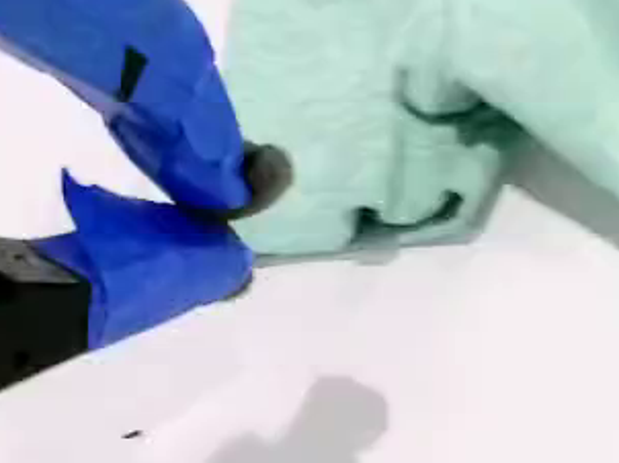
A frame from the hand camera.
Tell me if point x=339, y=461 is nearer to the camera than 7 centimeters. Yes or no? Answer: No
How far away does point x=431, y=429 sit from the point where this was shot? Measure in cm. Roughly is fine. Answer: 16 centimeters
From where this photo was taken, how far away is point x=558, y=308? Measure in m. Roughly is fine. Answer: 0.17 meters
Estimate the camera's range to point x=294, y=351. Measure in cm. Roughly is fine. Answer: 19 centimeters
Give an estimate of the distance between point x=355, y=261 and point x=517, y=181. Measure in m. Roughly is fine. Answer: 0.04 meters
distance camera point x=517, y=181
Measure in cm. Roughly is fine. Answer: 19 centimeters
